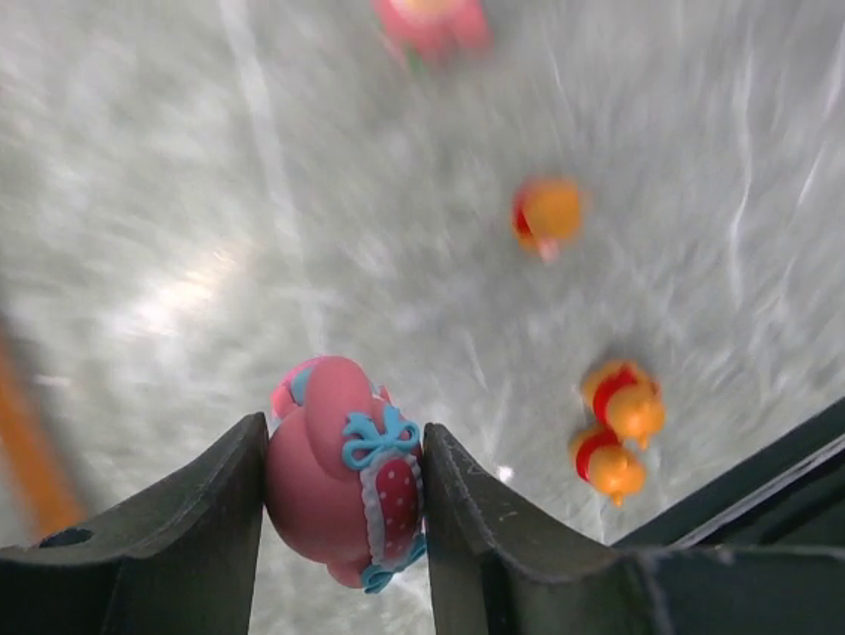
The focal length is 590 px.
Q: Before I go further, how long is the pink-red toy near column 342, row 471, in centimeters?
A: about 5.7 cm
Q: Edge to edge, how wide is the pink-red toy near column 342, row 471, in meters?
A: about 0.036 m
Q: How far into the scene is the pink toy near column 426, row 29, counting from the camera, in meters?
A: about 0.228 m
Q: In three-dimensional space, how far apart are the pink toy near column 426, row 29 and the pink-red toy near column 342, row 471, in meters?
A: about 0.186 m
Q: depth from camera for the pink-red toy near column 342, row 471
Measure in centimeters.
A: about 12.9 cm
